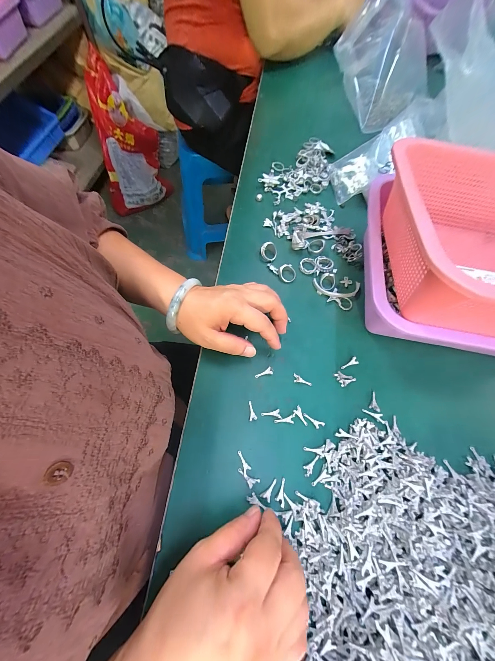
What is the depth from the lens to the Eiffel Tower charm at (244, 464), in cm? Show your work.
Edges: (237, 451), (250, 471)
Physical size parallel to the image plane ≈ 2.4 cm
Size in pixels = √((250 - 237)² + (471 - 451)²) = 24 px
Focal length ≈ 230 px
Depth = focal length × physical size / size in pixels = 230 × 2.4 / 24 = 23.0 cm
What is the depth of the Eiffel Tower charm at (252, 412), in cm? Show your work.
Edges: (250, 400), (250, 421)
Physical size parallel to the image plane ≈ 2.3 cm
Size in pixels = 421 - 400 = 21 px
Depth = focal length × physical size / size in pixels = 230 × 2.3 / 21 = 25.2 cm
